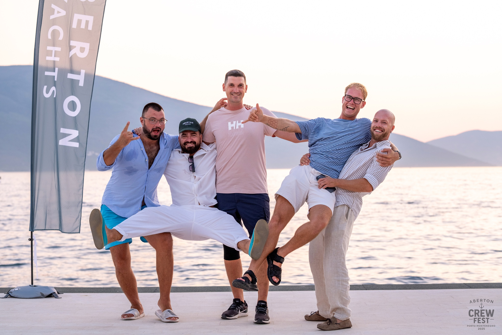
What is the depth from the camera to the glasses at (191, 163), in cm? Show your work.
Opposite edges: (190, 155), (192, 172)
True size across the view ≈ 12.1 cm
Size in pixels = √((192 - 190)² + (172 - 155)²) = 17 px
Focal length ≈ 1170 px
Distance = focal length · true size / size in pixels = 1170 · 12.1 / 17 = 832.8 cm
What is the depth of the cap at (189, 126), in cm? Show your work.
Opposite edges: (178, 126), (199, 124)
True size across the view ≈ 15.2 cm
Size in pixels = √((199 - 178)² + (126 - 124)²) = 21 px
Distance = focal length · true size / size in pixels = 1170 · 15.2 / 21 = 846.9 cm
